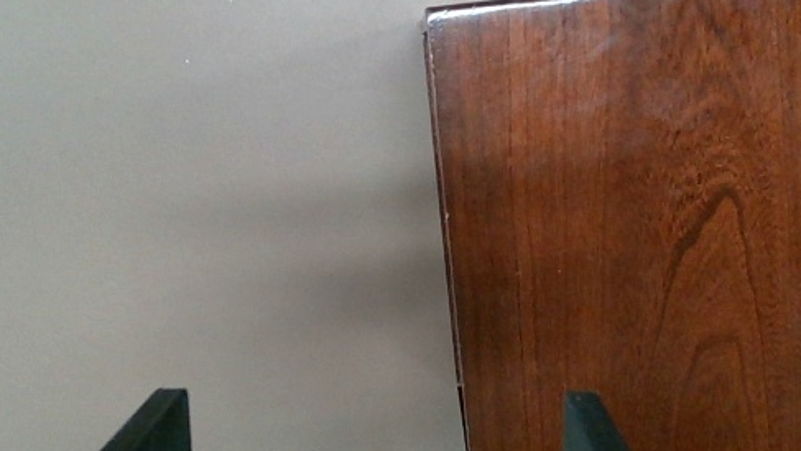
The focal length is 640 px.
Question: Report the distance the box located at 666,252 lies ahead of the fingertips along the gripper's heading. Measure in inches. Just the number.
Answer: 7.8

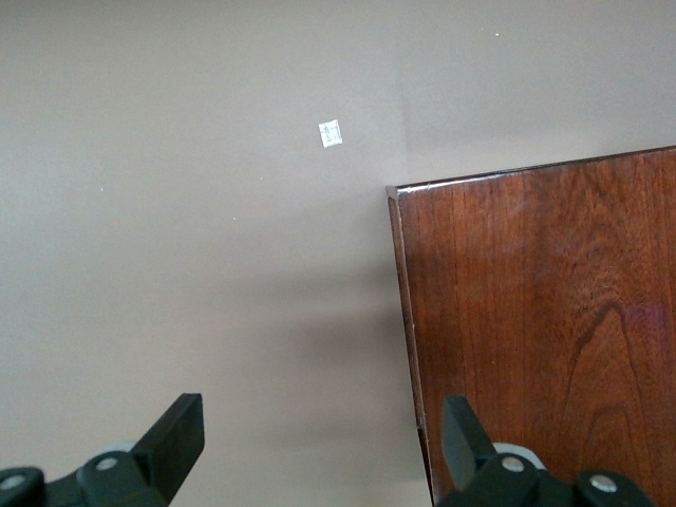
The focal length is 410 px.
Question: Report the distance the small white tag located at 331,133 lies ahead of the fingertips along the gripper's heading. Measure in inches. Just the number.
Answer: 14.5

